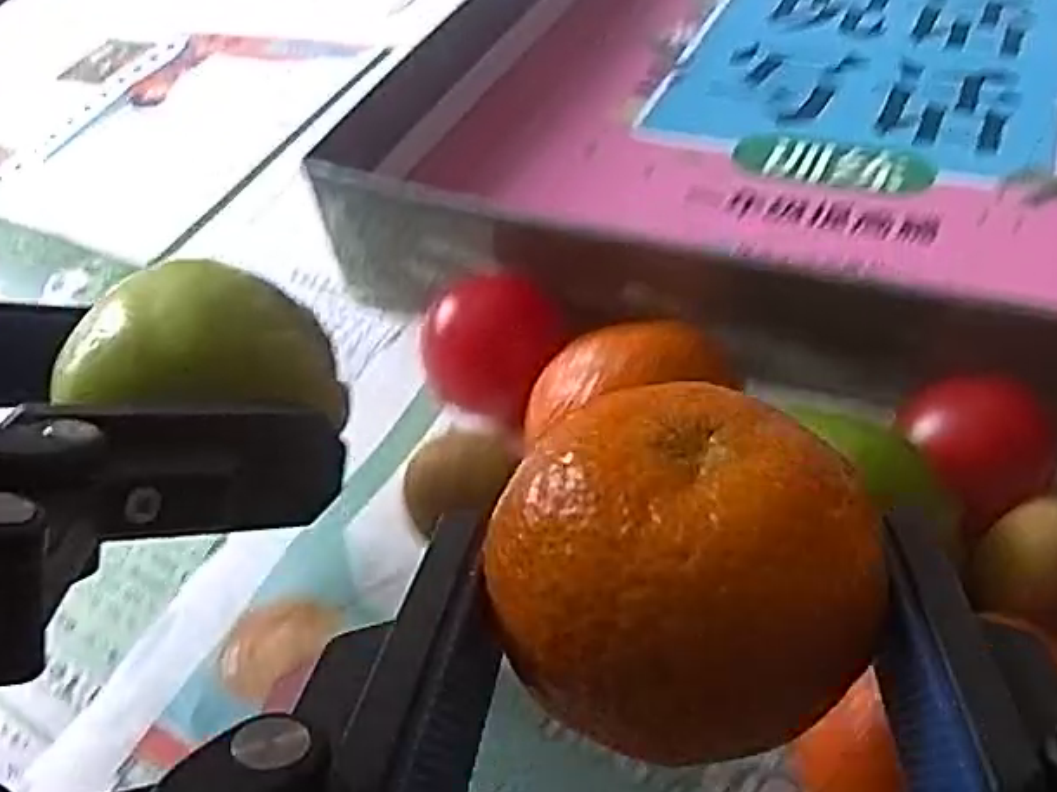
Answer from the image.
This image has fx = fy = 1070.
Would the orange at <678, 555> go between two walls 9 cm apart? Yes.
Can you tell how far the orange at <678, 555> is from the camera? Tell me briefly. Seen from the camera, the orange at <678, 555> lies at a depth of 9.9 cm.
